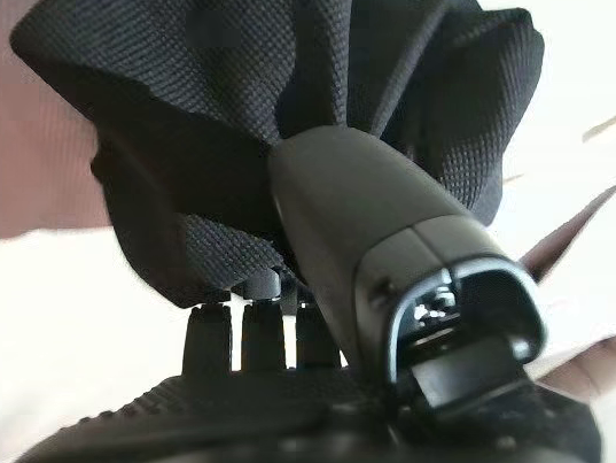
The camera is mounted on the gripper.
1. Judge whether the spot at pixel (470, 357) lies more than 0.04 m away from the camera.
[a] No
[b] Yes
b
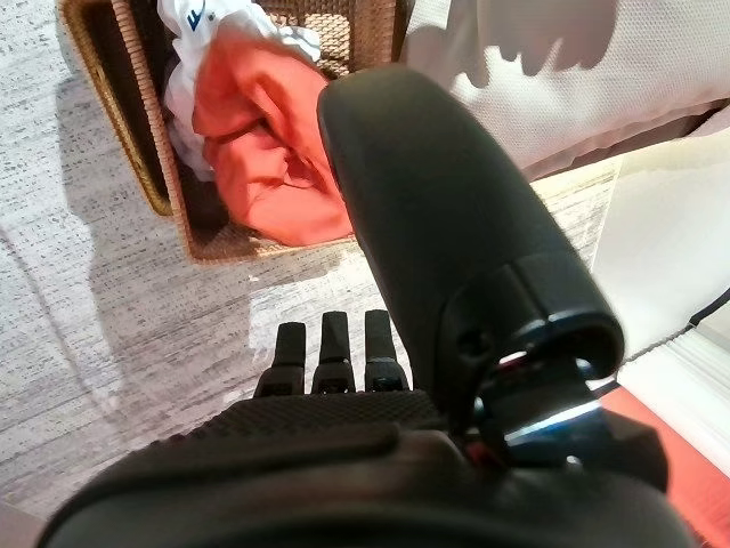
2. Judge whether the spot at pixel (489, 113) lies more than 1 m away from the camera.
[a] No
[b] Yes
a
